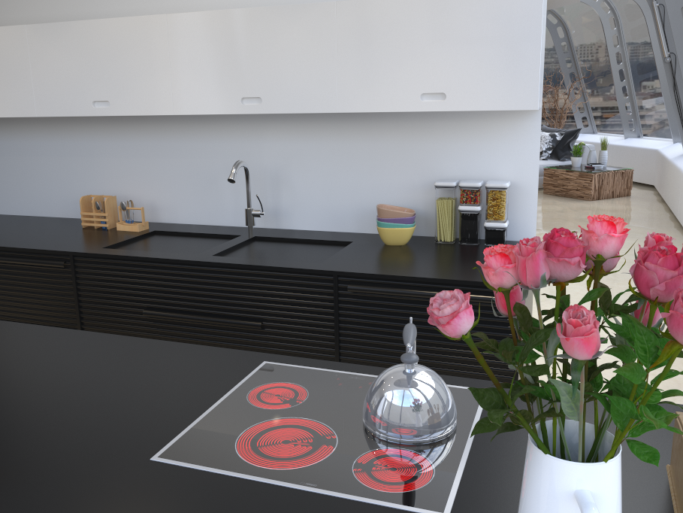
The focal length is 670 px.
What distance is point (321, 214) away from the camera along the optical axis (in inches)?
148

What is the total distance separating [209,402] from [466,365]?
143 centimetres

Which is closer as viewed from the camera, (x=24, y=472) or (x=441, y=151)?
(x=24, y=472)

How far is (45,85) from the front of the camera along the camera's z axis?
3.78 meters

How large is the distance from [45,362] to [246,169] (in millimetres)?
1851

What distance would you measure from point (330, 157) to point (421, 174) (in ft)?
1.71

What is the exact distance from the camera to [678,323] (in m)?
0.71

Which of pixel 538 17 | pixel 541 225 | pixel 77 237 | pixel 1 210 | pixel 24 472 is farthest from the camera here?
pixel 541 225

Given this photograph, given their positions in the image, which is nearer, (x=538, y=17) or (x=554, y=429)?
(x=554, y=429)

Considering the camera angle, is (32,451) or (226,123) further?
(226,123)

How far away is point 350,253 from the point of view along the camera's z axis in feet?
10.6

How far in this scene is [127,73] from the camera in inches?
141

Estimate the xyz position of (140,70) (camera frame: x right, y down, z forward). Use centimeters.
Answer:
(-108, -100, 355)

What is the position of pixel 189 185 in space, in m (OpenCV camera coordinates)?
(-0.92, -0.43, 4.01)

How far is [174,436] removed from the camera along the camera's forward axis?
1.52 metres

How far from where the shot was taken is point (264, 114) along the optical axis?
374 centimetres

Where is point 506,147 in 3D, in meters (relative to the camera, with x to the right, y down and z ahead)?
(0.83, -0.55, 3.35)

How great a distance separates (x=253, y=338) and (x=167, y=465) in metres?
1.75

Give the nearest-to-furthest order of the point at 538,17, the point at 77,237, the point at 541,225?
the point at 538,17 → the point at 77,237 → the point at 541,225

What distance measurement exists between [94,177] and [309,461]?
333cm

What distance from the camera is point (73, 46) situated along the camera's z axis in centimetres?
365

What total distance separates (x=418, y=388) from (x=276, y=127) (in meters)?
2.52

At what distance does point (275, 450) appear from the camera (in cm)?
145
